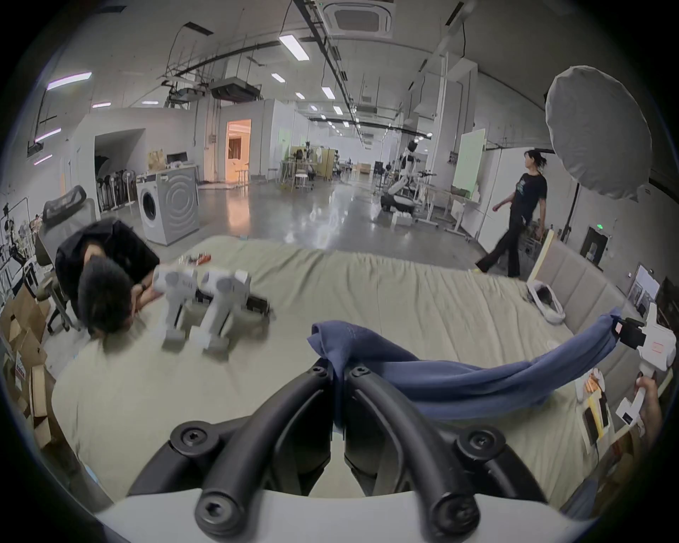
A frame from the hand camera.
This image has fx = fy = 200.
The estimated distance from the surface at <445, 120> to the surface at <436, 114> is 53.0cm.
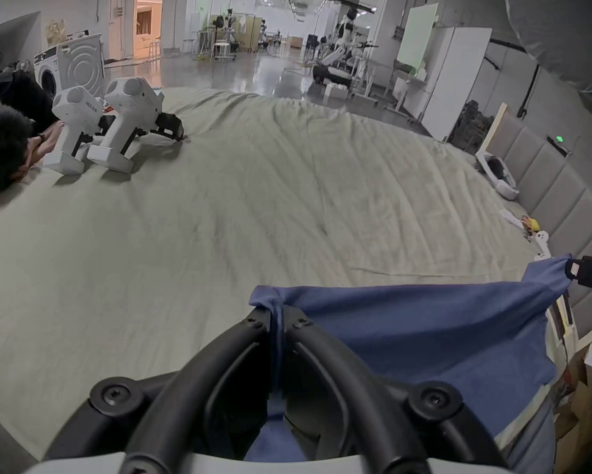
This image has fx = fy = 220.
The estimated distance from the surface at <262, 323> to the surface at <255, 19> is 738.6cm.
